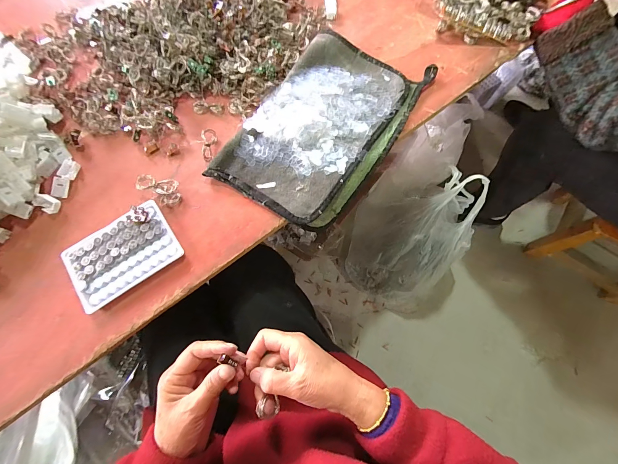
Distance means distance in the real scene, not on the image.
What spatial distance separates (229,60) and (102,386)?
2.535 feet

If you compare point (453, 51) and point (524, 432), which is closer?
point (453, 51)

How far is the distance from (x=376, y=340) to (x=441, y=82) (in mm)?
671

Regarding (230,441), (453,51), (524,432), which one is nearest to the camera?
(230,441)

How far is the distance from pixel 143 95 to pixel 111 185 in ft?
0.48

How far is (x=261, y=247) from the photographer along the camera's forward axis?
502 mm

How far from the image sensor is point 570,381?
799 millimetres

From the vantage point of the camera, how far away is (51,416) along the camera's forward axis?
0.61 metres

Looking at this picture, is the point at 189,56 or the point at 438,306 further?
the point at 438,306

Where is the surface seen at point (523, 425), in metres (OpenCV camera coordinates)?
(0.568, 0.512, 0.762)

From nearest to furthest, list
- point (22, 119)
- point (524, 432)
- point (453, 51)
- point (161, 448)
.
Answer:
point (161, 448)
point (22, 119)
point (453, 51)
point (524, 432)

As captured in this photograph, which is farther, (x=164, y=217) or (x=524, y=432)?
(x=524, y=432)

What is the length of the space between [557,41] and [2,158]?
79.9cm

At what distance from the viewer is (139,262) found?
363mm

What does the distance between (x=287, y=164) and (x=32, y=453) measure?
2.601 feet

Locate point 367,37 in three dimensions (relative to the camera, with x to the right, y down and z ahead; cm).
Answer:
(9.8, -32.7, 48.3)

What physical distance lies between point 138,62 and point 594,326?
1.27 meters

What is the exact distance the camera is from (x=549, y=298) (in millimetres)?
858

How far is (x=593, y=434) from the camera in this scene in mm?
759

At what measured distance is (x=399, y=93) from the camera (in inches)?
16.97

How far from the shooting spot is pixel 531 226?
3.001 ft

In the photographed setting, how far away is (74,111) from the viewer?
1.435 ft

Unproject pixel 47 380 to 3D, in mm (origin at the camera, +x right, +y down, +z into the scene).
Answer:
(-293, 166, 322)
